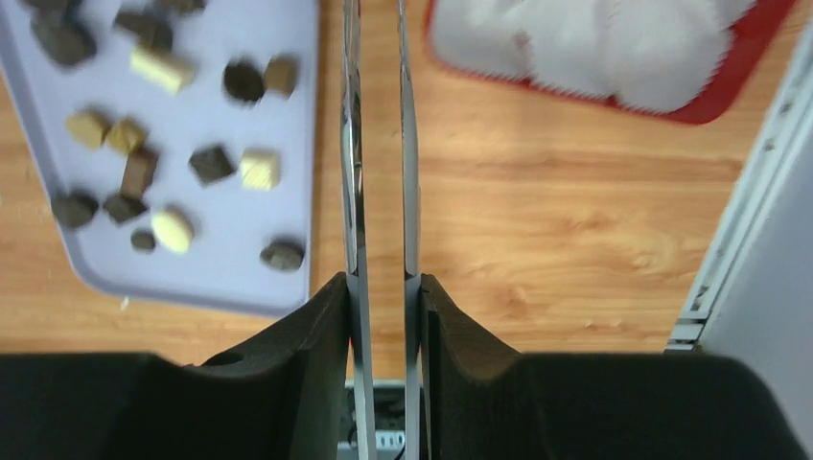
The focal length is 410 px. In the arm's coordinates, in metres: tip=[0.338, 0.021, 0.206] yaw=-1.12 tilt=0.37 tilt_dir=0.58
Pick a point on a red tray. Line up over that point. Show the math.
Red tray: at (754, 29)
Spot straight below the gripper: (407, 136)
Error right in the image ~ 0.197 m
Error up in the image ~ 0.076 m
Image right, in the arm's axes = (cos(yaw), sin(yaw)) = (cos(-1.12), sin(-1.12)) = (0.436, -0.900)
Image up, in the arm's axes = (-sin(yaw), cos(yaw)) = (0.900, 0.436)
Move = error right * image right + error up * image up = 0.197 * (0.436, -0.900) + 0.076 * (0.900, 0.436) = (0.154, -0.144) m
Target = tip + move = (0.338, 0.021) + (0.154, -0.144) = (0.492, -0.123) m
Distance to move = sqrt(0.154**2 + (-0.144)**2) = 0.211 m
Lined up already (within 0.02 m)? 0.211 >= 0.02, so no
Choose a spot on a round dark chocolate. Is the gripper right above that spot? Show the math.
Round dark chocolate: at (243, 85)
Spot straight below the gripper: (407, 136)
Error right in the image ~ -0.109 m
Error up in the image ~ 0.041 m
Image right, in the arm's axes = (cos(yaw), sin(yaw)) = (cos(-1.12), sin(-1.12)) = (0.436, -0.900)
Image up, in the arm's axes = (-sin(yaw), cos(yaw)) = (0.900, 0.436)
Move = error right * image right + error up * image up = -0.109 * (0.436, -0.900) + 0.041 * (0.900, 0.436) = (-0.011, 0.116) m
Target = tip + move = (0.338, 0.021) + (-0.011, 0.116) = (0.327, 0.137) m
Distance to move = sqrt((-0.011)**2 + 0.116**2) = 0.117 m
Lined up (within 0.02 m)? 0.117 >= 0.02, so no
